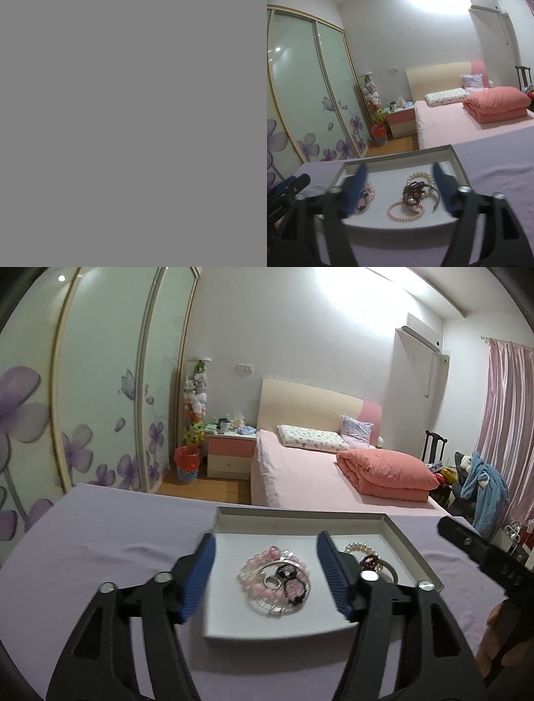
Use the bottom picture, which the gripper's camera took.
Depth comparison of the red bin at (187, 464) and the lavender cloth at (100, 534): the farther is the red bin.
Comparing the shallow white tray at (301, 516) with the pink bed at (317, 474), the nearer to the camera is the shallow white tray.
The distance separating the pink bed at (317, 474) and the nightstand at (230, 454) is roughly 91 centimetres.
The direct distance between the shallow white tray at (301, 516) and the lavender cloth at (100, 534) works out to 34 centimetres.
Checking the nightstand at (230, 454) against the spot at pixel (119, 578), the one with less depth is the spot at pixel (119, 578).
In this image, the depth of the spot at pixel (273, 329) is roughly 170 centimetres.
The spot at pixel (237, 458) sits 194 centimetres from the camera.
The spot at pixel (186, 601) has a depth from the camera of 7 centimetres.
